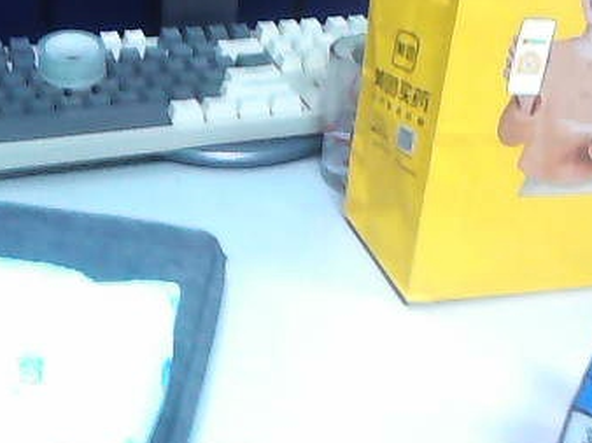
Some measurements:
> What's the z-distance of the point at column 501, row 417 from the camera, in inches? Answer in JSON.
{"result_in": 14.4}
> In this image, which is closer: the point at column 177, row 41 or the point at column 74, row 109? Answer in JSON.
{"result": "point at column 74, row 109"}
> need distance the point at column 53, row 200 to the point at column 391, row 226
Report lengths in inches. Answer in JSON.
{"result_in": 8.2}
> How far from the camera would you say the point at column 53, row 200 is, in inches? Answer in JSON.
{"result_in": 19.0}
